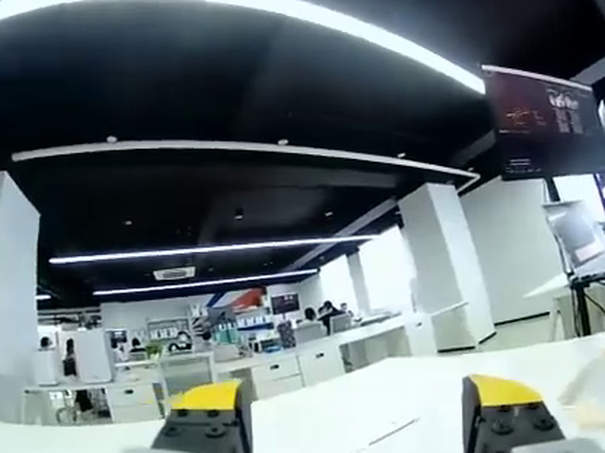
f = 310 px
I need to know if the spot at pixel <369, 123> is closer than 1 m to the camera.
Nope
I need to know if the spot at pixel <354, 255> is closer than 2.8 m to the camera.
Nope
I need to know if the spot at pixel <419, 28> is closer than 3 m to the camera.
Yep
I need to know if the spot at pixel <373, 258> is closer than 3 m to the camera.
Nope
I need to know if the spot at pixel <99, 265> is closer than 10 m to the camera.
Yep
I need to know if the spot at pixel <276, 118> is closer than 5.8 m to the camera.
Yep
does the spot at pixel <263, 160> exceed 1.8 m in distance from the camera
Yep
